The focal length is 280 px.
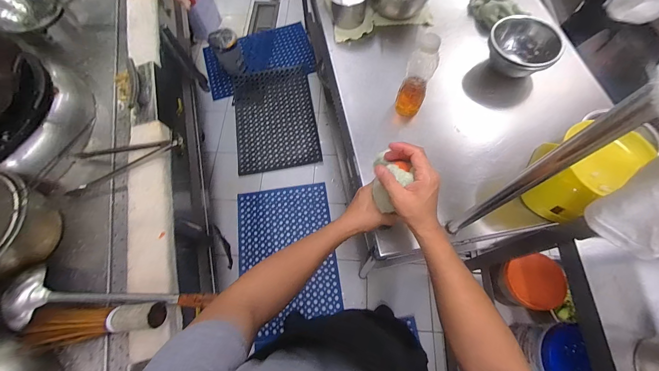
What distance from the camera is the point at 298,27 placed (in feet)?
6.736

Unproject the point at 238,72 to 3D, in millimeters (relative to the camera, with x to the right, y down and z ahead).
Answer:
(-600, -742, 1856)

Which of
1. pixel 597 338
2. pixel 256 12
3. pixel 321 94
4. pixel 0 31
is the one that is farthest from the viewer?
pixel 256 12

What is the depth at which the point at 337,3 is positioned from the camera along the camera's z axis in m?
0.836

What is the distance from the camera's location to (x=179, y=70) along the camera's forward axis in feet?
4.042

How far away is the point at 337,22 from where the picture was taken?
2.853 feet

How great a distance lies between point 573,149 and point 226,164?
157.7cm

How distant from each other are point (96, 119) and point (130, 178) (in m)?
0.276

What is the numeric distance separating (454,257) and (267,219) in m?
1.211

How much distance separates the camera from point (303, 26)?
2.042 m

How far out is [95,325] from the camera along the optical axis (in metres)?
0.614

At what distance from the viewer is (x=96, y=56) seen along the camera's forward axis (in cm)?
96.1

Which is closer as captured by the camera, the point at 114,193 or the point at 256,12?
the point at 114,193

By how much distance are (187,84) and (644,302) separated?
158.4 centimetres

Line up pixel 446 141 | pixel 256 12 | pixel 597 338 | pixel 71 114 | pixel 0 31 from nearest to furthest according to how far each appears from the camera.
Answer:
1. pixel 597 338
2. pixel 446 141
3. pixel 71 114
4. pixel 0 31
5. pixel 256 12

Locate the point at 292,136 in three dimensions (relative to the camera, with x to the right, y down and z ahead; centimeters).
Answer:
(-22.5, -29.7, 170.1)

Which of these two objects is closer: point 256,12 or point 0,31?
point 0,31

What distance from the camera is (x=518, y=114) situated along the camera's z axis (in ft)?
2.476

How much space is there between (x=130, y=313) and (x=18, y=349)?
24.6cm

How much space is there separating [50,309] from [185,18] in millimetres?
1427

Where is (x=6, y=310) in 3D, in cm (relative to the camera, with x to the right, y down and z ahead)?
(-66.7, 25.9, 58.3)

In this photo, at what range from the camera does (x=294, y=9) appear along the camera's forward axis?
2.120 meters

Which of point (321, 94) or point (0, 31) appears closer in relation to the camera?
point (0, 31)
